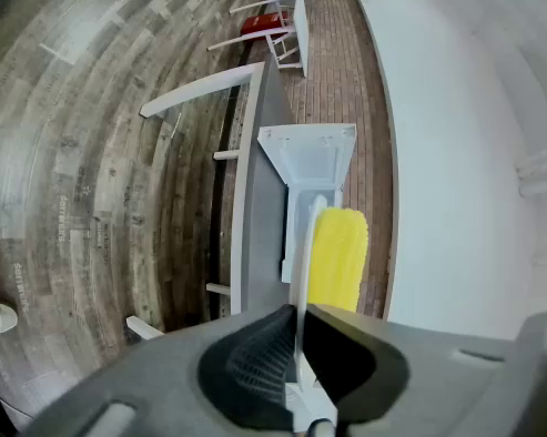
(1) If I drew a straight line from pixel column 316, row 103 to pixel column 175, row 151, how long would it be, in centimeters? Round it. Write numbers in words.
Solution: One hundred fifteen centimetres
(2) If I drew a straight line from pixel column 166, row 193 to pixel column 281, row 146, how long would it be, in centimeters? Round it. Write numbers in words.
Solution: Eighty-seven centimetres
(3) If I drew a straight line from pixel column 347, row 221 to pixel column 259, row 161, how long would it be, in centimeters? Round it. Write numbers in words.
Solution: Thirty-eight centimetres
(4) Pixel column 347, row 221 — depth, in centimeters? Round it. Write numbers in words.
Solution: Thirteen centimetres
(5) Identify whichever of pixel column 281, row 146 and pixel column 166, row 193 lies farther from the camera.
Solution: Pixel column 166, row 193
